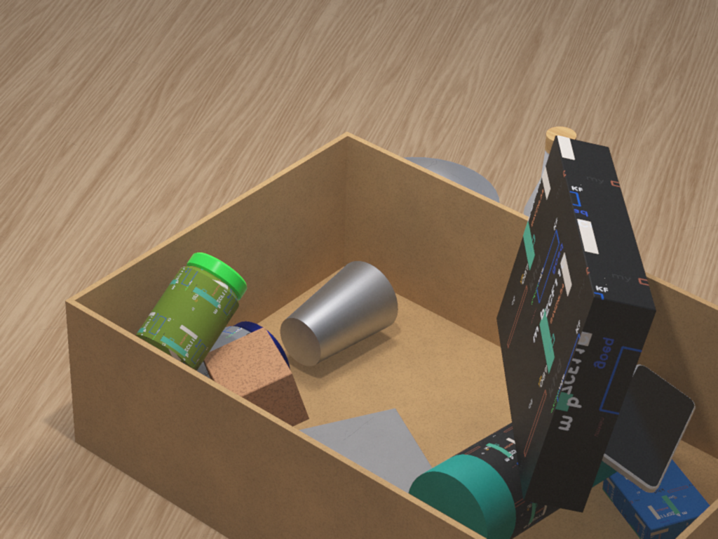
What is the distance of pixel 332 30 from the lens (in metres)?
2.628

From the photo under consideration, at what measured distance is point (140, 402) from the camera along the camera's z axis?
1843 mm

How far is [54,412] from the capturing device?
6.513 feet

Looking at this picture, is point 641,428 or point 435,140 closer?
point 641,428

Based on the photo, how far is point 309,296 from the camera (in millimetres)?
2148

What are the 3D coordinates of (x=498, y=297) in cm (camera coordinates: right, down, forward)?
(14.2, 2.9, 205.5)

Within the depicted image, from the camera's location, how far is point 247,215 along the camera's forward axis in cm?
201.3

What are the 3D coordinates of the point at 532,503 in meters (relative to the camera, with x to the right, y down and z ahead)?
(0.150, 0.202, 1.741)

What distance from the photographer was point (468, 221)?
6.676 feet

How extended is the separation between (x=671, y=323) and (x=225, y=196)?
24.07 inches

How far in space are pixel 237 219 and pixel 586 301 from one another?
50.8 cm

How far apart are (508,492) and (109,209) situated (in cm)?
73.7

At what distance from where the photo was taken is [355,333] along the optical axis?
80.01 inches

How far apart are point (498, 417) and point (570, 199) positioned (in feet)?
1.103

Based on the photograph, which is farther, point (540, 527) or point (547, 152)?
point (547, 152)

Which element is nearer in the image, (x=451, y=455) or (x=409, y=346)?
(x=451, y=455)

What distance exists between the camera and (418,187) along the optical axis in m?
2.061
